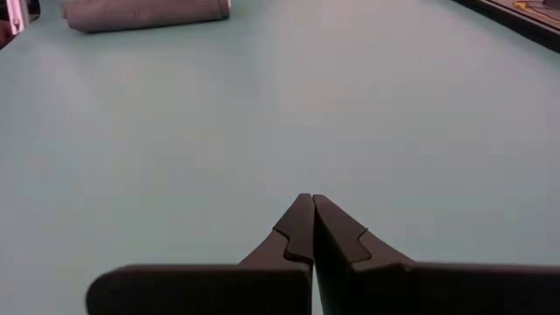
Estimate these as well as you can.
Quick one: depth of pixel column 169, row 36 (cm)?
roughly 45.9 cm

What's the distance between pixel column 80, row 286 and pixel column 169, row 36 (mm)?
roughly 407 mm

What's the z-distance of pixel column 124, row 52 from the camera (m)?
roughly 0.424 m

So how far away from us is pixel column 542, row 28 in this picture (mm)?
roughly 337 mm

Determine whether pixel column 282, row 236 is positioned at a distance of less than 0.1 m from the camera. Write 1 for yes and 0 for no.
1

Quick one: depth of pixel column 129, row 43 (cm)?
roughly 45.3 cm

